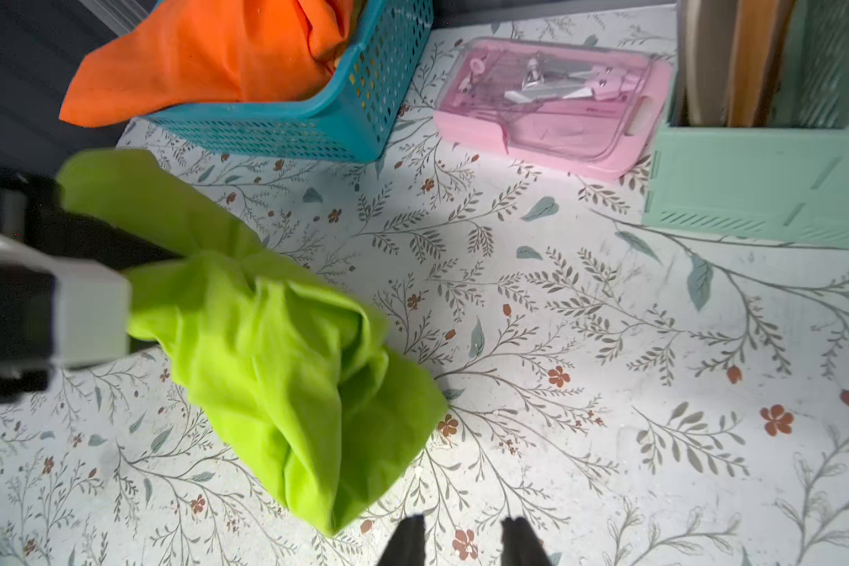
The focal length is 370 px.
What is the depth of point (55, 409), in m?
0.458
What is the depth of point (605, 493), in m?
0.244
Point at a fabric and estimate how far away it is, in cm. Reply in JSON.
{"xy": [322, 408], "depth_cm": 18.3}
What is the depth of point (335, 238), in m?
0.390
